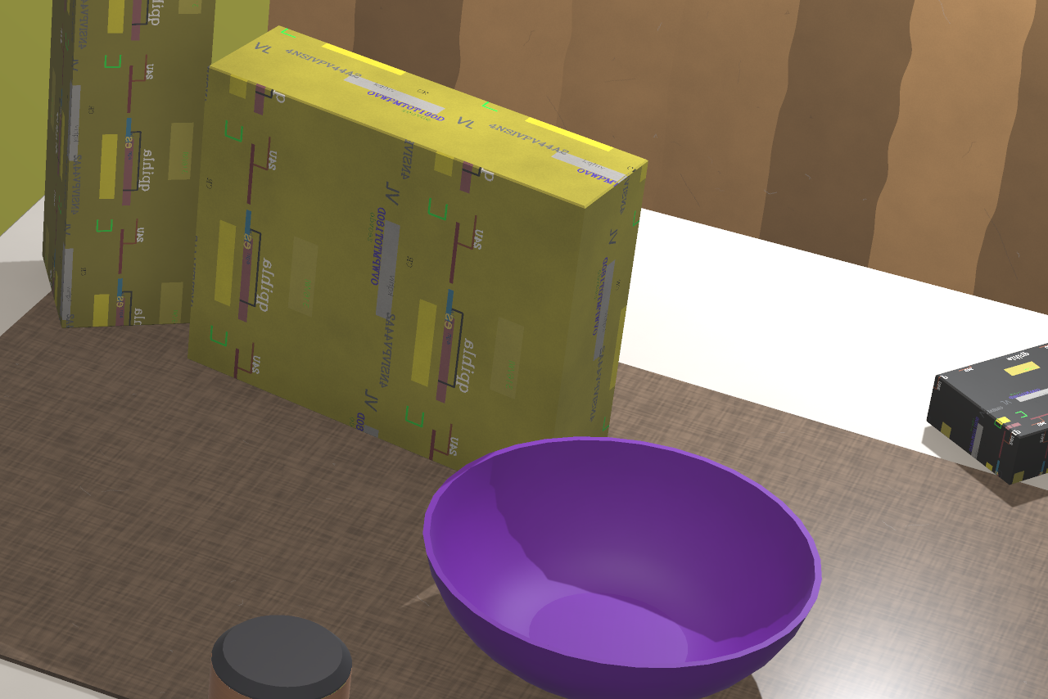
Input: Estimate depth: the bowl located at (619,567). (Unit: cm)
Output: 152 centimetres or so.
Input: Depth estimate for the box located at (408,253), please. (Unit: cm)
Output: The box located at (408,253) sits about 154 centimetres away.
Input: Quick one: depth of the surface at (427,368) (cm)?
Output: Looks like 157 centimetres.
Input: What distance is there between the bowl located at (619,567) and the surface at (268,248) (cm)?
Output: 24 centimetres
